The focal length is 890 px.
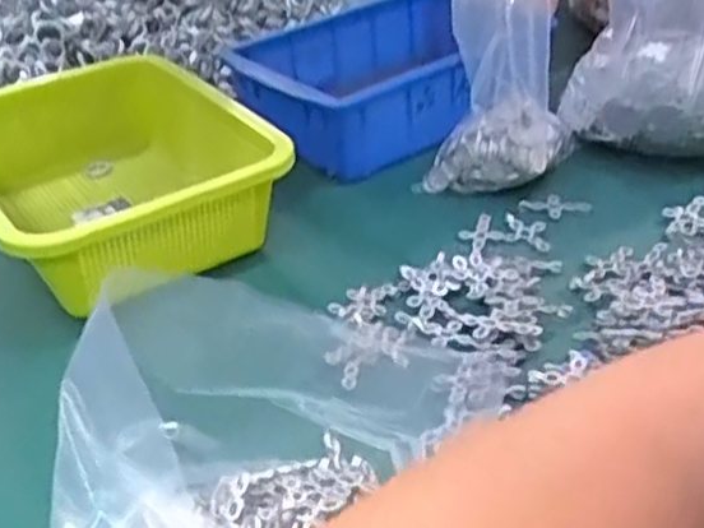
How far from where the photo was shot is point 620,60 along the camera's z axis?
643 mm

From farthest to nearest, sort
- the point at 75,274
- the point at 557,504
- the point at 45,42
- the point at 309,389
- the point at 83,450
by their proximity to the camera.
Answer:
the point at 45,42 → the point at 75,274 → the point at 309,389 → the point at 83,450 → the point at 557,504

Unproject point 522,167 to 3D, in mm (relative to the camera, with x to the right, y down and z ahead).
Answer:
(119, -67, 624)

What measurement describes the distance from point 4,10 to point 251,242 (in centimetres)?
35.7

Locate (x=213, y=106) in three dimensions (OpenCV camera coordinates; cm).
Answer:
(-9.9, -11.2, 63.4)

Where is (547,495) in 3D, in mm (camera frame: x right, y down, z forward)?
(47, 56, 216)

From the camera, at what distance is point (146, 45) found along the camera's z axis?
77.9cm

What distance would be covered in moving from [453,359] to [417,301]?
6.0cm

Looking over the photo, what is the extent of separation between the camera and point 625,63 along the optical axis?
640 millimetres

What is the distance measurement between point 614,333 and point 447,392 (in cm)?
9.6

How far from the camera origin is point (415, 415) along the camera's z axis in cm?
46.2

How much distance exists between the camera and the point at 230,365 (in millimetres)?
355

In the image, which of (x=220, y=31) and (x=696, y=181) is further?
(x=220, y=31)

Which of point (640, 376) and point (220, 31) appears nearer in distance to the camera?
point (640, 376)

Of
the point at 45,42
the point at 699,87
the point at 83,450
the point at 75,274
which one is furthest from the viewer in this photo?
the point at 45,42

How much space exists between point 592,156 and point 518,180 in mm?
78

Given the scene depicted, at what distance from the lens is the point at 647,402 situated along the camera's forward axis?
0.737 feet

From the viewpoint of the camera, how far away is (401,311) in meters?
0.525

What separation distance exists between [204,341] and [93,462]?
6.3 cm

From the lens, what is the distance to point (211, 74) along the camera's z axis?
78.2 centimetres

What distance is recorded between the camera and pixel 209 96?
63.5 cm

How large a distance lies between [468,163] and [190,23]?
0.312 m

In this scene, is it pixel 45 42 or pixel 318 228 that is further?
pixel 45 42
